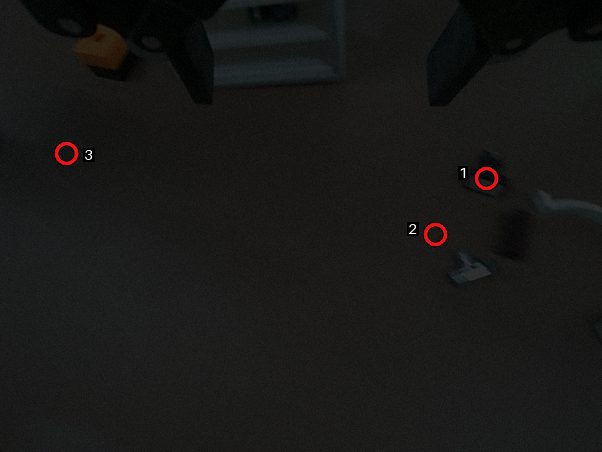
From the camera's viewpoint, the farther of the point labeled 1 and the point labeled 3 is the point labeled 3.
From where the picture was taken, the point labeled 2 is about 0.50 m away.
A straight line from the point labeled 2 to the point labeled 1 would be 0.10 m long.
